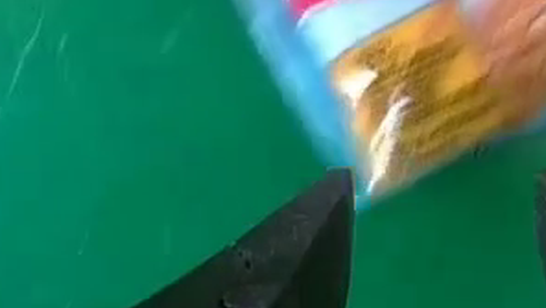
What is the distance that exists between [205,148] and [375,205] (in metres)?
0.057

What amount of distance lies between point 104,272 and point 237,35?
0.087 metres

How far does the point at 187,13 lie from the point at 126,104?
0.116 feet

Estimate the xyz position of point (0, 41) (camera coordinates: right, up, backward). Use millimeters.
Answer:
(-91, 39, -222)

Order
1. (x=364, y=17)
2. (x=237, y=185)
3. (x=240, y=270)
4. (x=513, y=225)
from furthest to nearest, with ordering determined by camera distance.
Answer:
(x=237, y=185)
(x=513, y=225)
(x=364, y=17)
(x=240, y=270)

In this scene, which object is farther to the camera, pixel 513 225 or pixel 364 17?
pixel 513 225

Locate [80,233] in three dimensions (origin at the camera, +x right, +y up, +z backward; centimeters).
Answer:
(-6.0, -2.5, -21.2)

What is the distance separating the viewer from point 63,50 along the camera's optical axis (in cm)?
21.4

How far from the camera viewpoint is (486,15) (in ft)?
0.419

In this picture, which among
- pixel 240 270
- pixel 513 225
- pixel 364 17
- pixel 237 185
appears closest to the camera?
pixel 240 270

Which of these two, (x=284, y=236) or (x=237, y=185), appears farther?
(x=237, y=185)

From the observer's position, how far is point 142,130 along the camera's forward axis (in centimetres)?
20.4

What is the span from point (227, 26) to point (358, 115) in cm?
7.2

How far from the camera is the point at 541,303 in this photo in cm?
16.4

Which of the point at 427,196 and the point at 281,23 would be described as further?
the point at 427,196

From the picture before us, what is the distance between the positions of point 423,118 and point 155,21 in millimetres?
104

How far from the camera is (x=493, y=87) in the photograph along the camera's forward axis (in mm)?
132

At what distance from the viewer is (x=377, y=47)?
5.36 inches

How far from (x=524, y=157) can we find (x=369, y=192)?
0.054m

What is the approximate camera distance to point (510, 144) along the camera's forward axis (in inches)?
6.54

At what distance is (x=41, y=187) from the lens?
0.216m

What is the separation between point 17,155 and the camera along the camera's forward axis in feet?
0.720

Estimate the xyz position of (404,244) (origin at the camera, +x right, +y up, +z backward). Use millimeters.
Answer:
(39, -27, -177)
